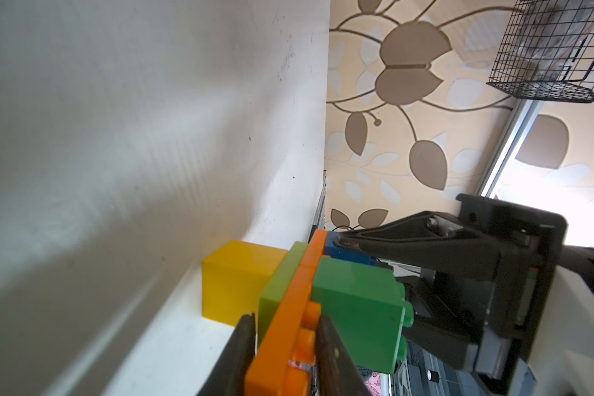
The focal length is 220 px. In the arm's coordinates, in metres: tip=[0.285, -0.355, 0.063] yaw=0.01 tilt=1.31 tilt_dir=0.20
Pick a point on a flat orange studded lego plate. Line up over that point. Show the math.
Flat orange studded lego plate: at (299, 288)
Going straight down, the gripper lands at: (187, 304)
Offset right in the image ≈ 0.004 m
Offset up in the image ≈ 0.016 m
Image right, in the arm's axes = (cos(yaw), sin(yaw)) = (cos(0.01), sin(0.01)) = (1.000, 0.010)
Image up, in the arm's axes = (-sin(yaw), cos(yaw)) = (-0.010, 1.000)
Move = offset right × image right + offset up × image up = 0.004 × (1.000, 0.010) + 0.016 × (-0.010, 1.000) = (0.004, 0.016) m
Goal = tip + move = (0.285, -0.355) + (0.004, 0.016) = (0.289, -0.339) m
Length of the move = √(0.004² + 0.016²) = 0.016 m
Lined up before moving (within 0.02 m)? 0.016 < 0.02, so yes
